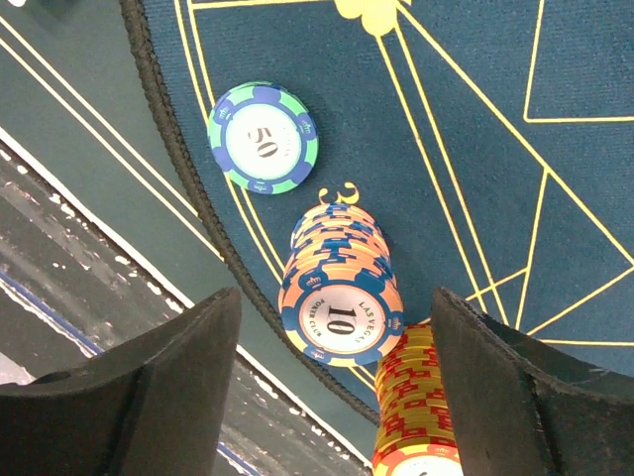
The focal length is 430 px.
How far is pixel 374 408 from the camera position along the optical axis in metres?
0.23

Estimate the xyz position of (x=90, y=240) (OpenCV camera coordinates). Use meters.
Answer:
(-0.110, 0.001, 0.214)

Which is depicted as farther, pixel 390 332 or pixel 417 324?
pixel 417 324

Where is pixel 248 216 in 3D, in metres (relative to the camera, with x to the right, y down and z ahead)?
(-0.030, -0.009, 0.190)

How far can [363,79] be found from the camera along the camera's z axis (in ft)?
0.51

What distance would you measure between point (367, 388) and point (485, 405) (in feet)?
0.47

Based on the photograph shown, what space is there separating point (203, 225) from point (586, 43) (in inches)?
6.53

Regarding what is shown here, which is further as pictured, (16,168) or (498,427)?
(16,168)

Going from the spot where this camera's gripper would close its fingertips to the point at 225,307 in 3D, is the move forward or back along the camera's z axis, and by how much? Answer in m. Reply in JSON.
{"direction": "back", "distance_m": 0.021}

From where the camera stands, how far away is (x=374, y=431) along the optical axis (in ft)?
0.81

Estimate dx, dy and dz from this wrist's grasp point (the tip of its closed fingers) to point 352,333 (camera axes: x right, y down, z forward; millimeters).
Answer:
(6, 3, -8)

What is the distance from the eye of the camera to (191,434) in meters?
0.10

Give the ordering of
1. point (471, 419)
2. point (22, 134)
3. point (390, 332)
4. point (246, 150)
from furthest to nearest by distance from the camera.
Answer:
point (22, 134), point (246, 150), point (390, 332), point (471, 419)

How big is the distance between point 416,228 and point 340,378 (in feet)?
0.32

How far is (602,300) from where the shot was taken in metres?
0.18

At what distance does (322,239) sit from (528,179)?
0.08 meters

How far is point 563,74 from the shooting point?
14.4cm

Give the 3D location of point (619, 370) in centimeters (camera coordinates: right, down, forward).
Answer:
(14.5, 6.3, 19.6)

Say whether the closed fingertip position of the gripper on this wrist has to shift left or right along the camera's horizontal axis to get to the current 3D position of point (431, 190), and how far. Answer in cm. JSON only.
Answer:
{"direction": "right", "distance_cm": 4.0}

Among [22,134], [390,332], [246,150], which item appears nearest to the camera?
[390,332]

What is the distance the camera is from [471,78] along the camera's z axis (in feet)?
0.49

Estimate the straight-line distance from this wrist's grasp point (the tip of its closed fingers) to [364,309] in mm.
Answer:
17

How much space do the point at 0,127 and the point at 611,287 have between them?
0.27 m

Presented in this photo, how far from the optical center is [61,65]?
0.576 feet

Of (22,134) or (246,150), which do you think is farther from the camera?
(22,134)

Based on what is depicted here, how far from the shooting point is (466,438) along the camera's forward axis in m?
0.10

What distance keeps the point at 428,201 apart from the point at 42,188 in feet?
0.58
